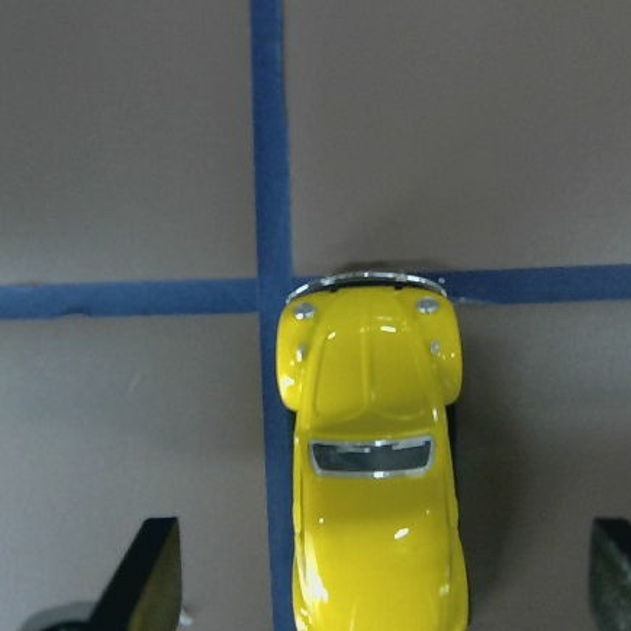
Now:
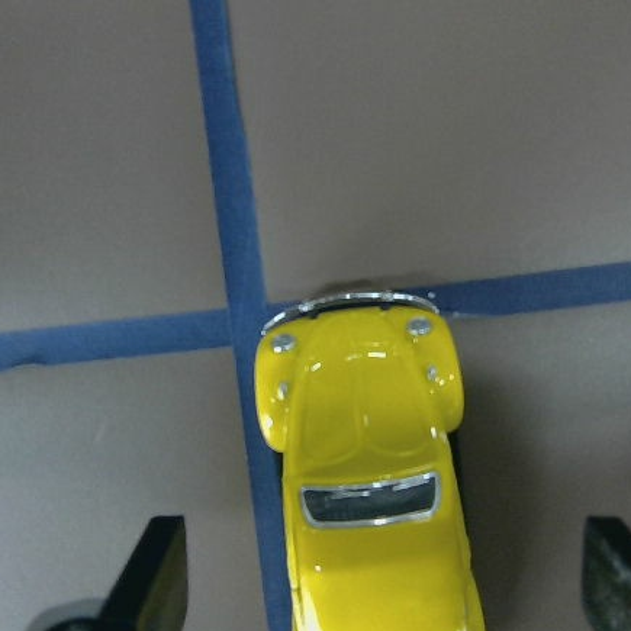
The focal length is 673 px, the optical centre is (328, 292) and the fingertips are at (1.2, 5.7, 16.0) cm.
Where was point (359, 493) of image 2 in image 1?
[361, 450]
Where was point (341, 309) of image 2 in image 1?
[359, 286]
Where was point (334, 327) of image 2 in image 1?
[351, 301]
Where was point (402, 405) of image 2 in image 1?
[406, 375]
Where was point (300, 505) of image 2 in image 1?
[309, 456]
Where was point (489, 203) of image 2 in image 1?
[502, 203]
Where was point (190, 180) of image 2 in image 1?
[235, 160]
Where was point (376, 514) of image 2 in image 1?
[375, 468]
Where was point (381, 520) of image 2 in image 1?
[379, 473]
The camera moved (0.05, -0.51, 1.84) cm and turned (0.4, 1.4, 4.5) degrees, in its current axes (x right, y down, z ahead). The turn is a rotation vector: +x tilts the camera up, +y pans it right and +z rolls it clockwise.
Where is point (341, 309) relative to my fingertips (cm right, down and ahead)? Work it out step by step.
In image 1: (359, 286)
Lens distortion: small
Without the rotation = (359, 286) rotated by (-0.4, -1.4, -4.5) degrees = (342, 289)
Disparity in y = 289 - 309 = -20 px
Pixels from centre = 289 - 292 = -3 px
Depth = (focal length * move down - pixels from centre * move ahead) / disparity = (673 * (-0.51) - (-3) * 1.84) / (-20) = (-343.23 - (-5.52)) / (-20) = -337.71 / (-20) = 16.9 cm
Right of the camera = (x - centre x) * depth / focal length = (341 - 328) * 16.9 / 673 = 0.3 cm
Down from the camera = (y - centre y) * depth / focal length = (309 - 292) * 16.9 / 673 = 0.4 cm
Offset = (right, down, depth) - fingertips = (0.3, 0.4, 16.9) - (1.2, 5.7, 16.0) = (-0.9, -5.3, 0.9) cm
Between the fingers? no
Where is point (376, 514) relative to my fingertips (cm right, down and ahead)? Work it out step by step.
In image 1: (375, 468)
Lens distortion: small
Without the rotation = (375, 468) rotated by (-0.4, -1.4, -4.5) degrees = (372, 469)
Disparity in y = 469 - 514 = -45 px
Pixels from centre = 469 - 292 = 177 px
Depth = (focal length * move down - pixels from centre * move ahead) / disparity = (673 * (-0.51) - 177 * 1.84) / (-45) = (-343.23 - 325.68) / (-45) = -668.91 / (-45) = 14.9 cm
Right of the camera = (x - centre x) * depth / focal length = (376 - 328) * 14.9 / 673 = 1.1 cm
Down from the camera = (y - centre y) * depth / focal length = (514 - 292) * 14.9 / 673 = 4.9 cm
Offset = (right, down, depth) - fingertips = (1.1, 4.9, 14.9) - (1.2, 5.7, 16.0) = (-0.1, -0.8, -1.1) cm
Between the fingers? yes
